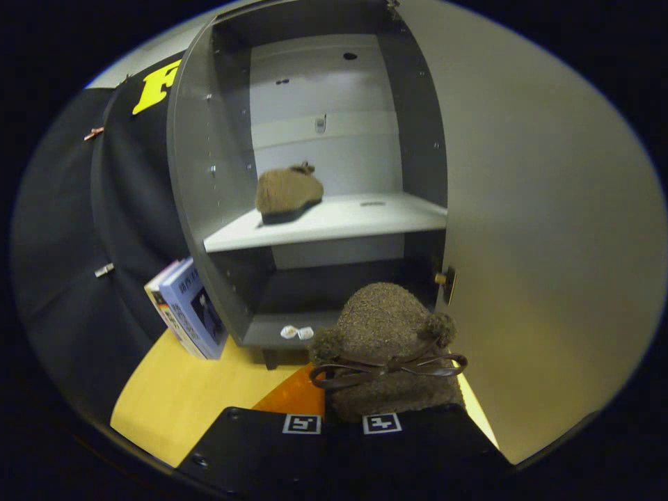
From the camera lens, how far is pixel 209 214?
0.292m

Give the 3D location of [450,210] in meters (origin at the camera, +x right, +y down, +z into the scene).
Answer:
(0.147, -0.060, 0.259)

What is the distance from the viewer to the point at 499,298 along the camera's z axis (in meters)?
0.178

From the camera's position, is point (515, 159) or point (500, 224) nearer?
point (515, 159)

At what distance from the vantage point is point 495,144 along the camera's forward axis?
14.7 cm

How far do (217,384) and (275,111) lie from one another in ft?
2.338

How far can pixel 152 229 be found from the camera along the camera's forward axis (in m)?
0.625

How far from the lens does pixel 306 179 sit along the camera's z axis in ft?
1.112

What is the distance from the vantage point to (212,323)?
1.509ft

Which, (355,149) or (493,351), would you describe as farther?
(355,149)

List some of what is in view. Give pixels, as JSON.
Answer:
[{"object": "dark ribbon bow", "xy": [346, 378]}]

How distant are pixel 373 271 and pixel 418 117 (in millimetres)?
386

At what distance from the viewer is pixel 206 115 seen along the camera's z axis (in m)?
0.256

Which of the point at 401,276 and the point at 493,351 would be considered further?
the point at 401,276

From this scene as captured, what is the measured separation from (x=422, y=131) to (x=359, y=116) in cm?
18.9

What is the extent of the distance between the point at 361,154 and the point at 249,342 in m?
0.487

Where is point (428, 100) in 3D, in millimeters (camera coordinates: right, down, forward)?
(135, -258, 246)

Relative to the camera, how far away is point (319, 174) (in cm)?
49.4
